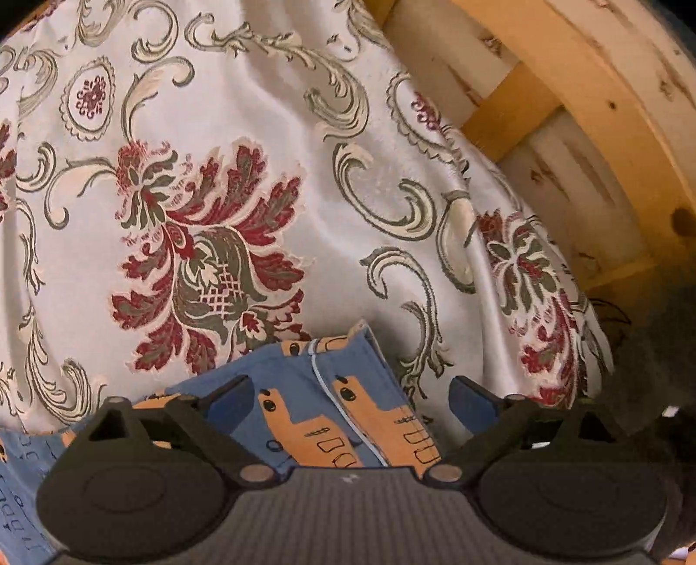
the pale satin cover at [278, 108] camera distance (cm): 17
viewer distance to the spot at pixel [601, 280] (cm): 24
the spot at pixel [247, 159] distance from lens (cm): 17
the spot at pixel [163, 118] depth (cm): 17
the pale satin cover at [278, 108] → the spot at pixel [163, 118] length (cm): 8
